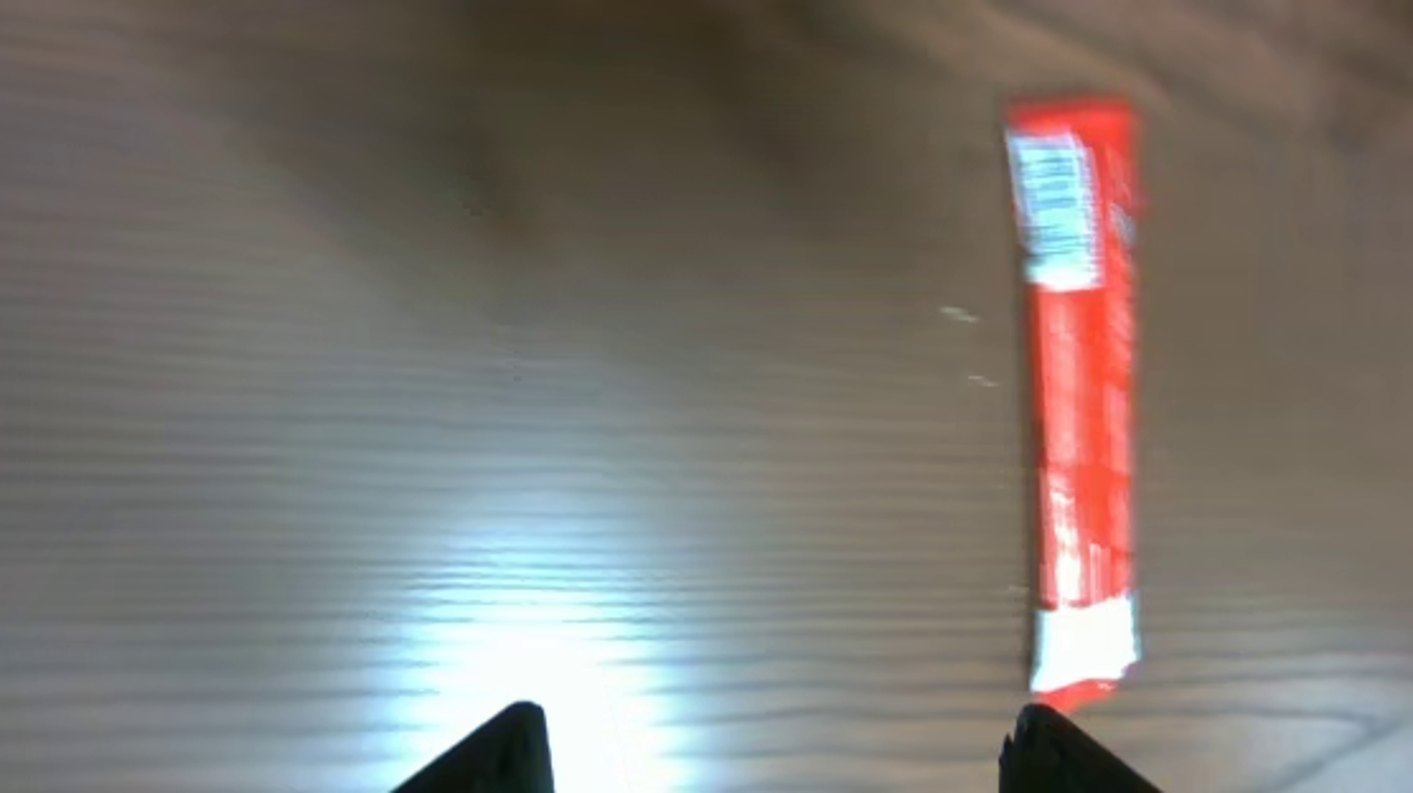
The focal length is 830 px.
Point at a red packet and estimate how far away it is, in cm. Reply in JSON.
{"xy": [1073, 138], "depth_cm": 19.5}
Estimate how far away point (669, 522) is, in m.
0.191
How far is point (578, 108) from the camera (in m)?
0.164
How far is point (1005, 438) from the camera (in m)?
0.210
